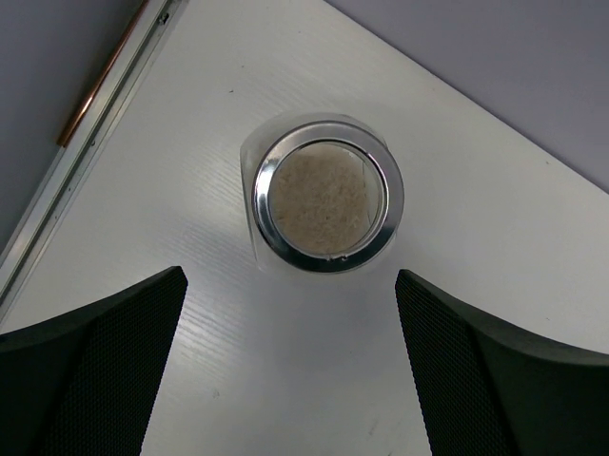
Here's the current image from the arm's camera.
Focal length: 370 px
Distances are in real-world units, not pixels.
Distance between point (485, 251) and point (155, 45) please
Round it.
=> About 0.27 m
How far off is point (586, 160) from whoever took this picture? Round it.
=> About 0.26 m
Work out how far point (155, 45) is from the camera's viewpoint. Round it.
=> About 0.25 m
